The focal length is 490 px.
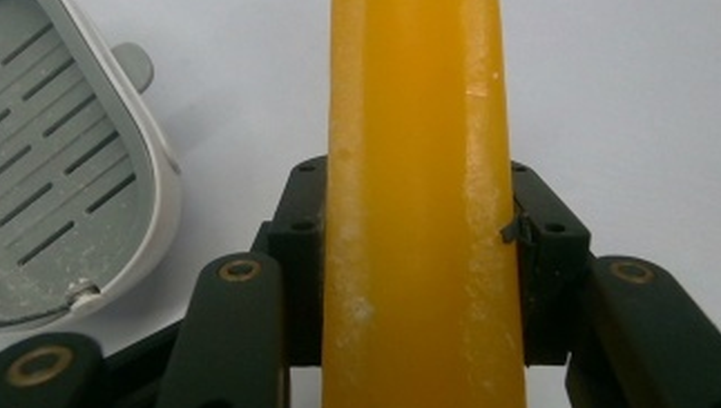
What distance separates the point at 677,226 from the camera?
0.212m

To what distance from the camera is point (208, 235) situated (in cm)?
20.4

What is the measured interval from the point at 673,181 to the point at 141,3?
0.840 feet

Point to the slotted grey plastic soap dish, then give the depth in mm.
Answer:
[25, 150], 173 mm

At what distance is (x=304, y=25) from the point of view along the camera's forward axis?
0.224m

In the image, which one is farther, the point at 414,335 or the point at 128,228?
the point at 128,228

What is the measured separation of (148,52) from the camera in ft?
0.716

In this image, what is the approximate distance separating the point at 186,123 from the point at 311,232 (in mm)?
152

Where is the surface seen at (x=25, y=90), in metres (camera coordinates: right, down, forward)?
(-0.118, -0.040, 0.174)

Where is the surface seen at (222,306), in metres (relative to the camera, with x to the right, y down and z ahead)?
(-0.019, 0.015, 0.069)

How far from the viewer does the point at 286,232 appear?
0.268ft

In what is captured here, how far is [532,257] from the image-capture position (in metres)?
0.079

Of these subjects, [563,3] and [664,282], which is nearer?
[664,282]

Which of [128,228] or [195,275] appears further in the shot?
[195,275]

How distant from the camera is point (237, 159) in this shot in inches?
8.29

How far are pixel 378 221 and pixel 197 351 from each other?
34 mm

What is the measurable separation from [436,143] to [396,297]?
0.027 meters

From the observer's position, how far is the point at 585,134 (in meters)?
0.220
